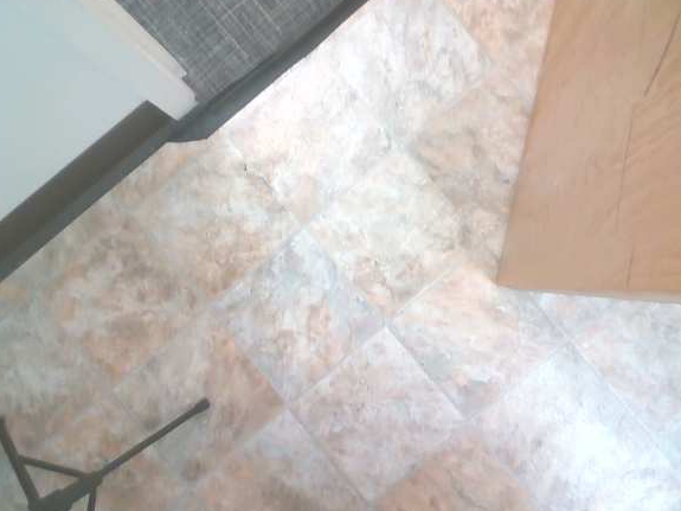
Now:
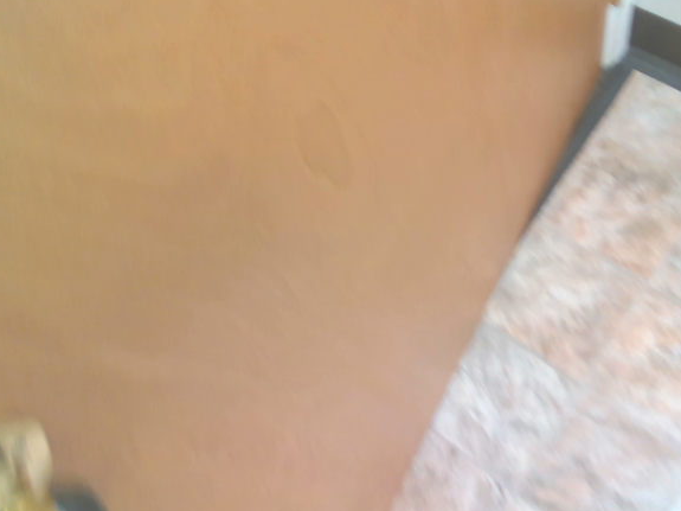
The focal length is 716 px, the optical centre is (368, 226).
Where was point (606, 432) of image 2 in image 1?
[507, 115]
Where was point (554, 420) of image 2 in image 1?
[462, 93]
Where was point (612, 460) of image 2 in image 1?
[503, 142]
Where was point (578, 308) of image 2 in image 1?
out of view
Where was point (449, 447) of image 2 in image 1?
[352, 95]
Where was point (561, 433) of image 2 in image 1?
[464, 107]
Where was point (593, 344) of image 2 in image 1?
[523, 30]
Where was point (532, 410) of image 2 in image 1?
[443, 79]
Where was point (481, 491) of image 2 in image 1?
[371, 142]
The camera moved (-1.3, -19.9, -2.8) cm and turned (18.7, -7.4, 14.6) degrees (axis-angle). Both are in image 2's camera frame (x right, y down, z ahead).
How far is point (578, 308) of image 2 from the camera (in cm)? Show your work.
Match in image 1: out of view, so can't triangulate
Estimated depth ≈ 119.7 cm
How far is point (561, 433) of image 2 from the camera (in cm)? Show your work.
Match in image 1: (464, 107)
Lens distortion: small
With the camera's turn undone = (464, 107) rotated by (-18.7, 7.4, -14.6) degrees = (555, 308)
Shift in y = 308 - 433 = -125 px
Pixels from centre = 308 - 226 = 82 px
Depth = (focal length × move down - pixels from centre × move ahead) / shift = (716 × (-19.9) - 82 × (-2.8)) / (-125) = (-14248.4 - (-229.6)) / (-125) = -14018.8 / (-125) = 112.2 cm
